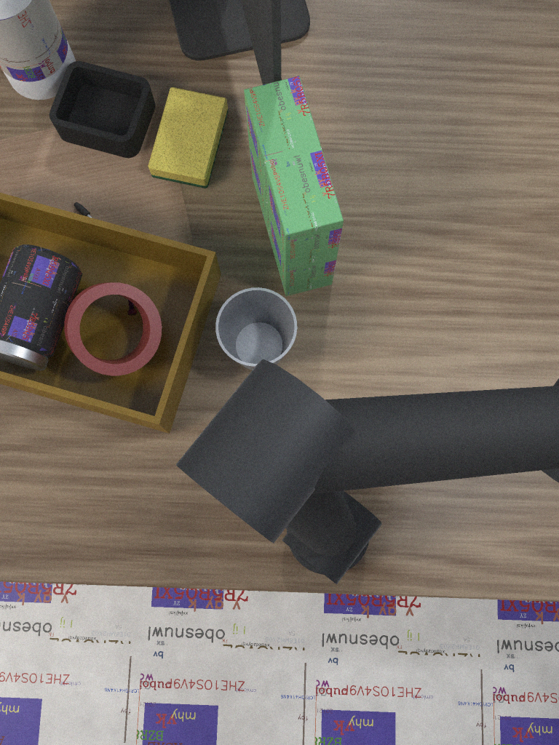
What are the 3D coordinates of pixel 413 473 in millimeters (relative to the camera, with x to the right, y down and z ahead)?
(75, 57, 435)

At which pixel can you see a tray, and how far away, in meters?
(102, 109), 0.967 meters

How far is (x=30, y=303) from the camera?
835 mm

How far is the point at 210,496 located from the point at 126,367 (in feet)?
0.570

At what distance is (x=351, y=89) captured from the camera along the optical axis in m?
0.974

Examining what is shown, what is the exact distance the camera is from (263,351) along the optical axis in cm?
90.2

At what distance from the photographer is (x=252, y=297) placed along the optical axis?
2.776ft

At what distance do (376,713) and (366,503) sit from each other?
0.756 meters

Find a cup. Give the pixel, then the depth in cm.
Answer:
(256, 327), 90.8 cm

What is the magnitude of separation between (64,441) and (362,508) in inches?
14.25

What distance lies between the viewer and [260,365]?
41.8 centimetres

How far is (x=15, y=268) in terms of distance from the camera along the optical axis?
845 mm

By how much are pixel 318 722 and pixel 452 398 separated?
3.854 ft

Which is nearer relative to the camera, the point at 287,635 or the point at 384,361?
the point at 384,361

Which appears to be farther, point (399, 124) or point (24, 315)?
point (399, 124)

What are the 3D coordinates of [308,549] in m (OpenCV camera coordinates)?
(0.027, 0.168, 0.731)

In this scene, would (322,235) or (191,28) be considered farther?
(191,28)

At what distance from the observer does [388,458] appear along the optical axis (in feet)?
1.388

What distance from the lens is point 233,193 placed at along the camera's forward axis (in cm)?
94.7
